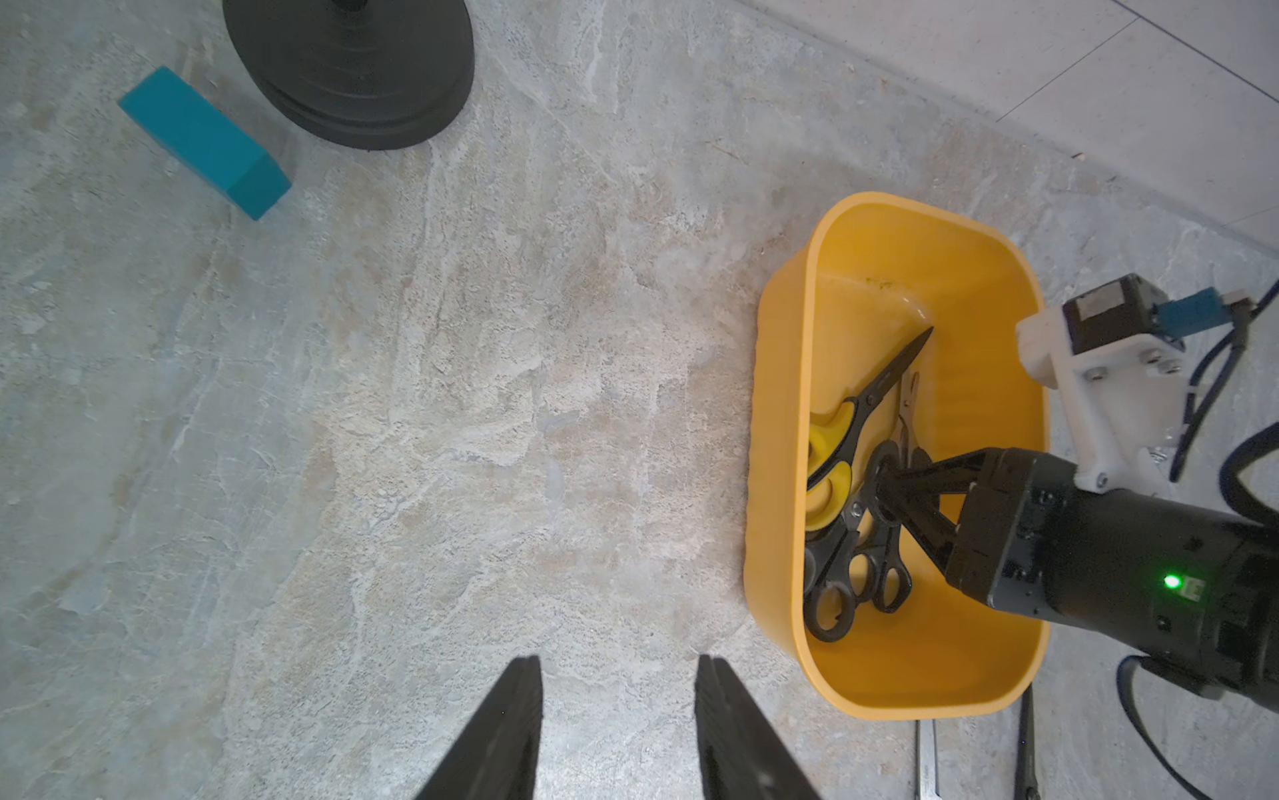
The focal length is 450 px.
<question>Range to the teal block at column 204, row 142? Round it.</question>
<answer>approximately 19 centimetres</answer>
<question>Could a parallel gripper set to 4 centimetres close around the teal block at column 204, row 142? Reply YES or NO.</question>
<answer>YES</answer>
